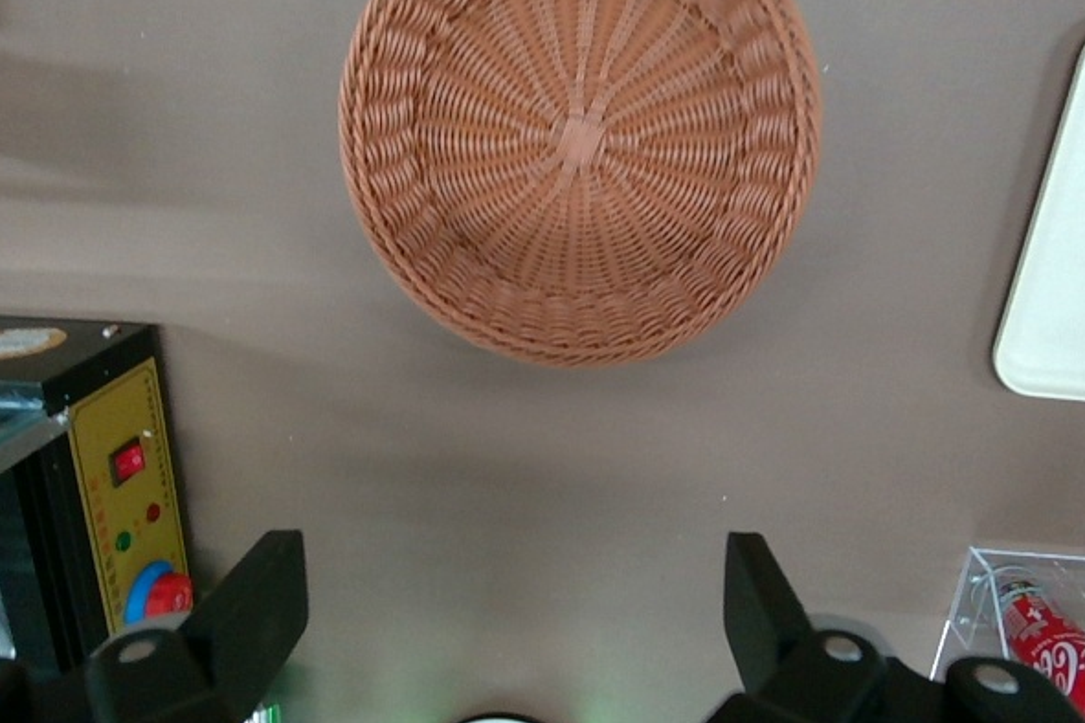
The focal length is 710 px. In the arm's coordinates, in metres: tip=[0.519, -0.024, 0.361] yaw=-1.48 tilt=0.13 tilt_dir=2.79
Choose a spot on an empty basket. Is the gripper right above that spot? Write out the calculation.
Empty basket: at (579, 122)
Going straight down, the gripper lands at: (580, 251)
Gap right in the picture ≈ 0.000 m
Gap up in the picture ≈ 0.087 m
Picture right, in the arm's axes = (cos(yaw), sin(yaw)) = (cos(-1.48), sin(-1.48)) = (0.091, -0.996)
Picture up, in the arm's axes = (-sin(yaw), cos(yaw)) = (0.996, 0.091)
Move = gap right × picture right + gap up × picture up = 0.000 × (0.091, -0.996) + 0.087 × (0.996, 0.091) = (0.087, 0.008) m
Target = tip + move = (0.519, -0.024) + (0.087, 0.008) = (0.606, -0.016) m
Distance to move = √(0.087² + 0.008²) = 0.087 m
Lined up (within 0.02 m)? 0.087 ≥ 0.02, so no
